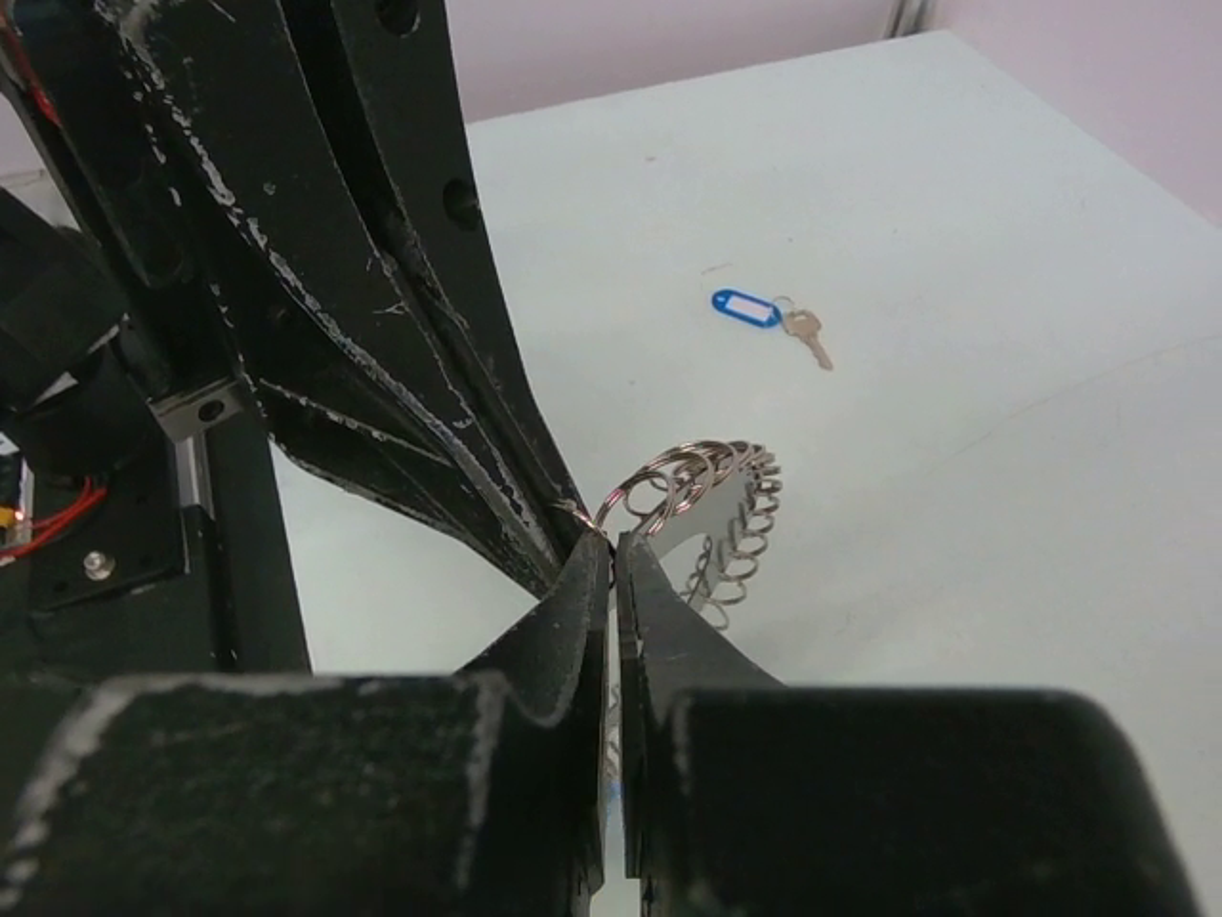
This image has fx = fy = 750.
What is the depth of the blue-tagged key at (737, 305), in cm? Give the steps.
True size ~ 4.8 cm
Edges: (713, 297), (780, 319)
Size in pixels = sqrt((780 - 713)**2 + (319 - 297)**2) = 71 px
Depth = focal length * true size / size in pixels = 750 * 4.8 / 71 = 50.7 cm
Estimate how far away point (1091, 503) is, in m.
0.416
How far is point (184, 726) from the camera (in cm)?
3.3
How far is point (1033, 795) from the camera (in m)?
0.031
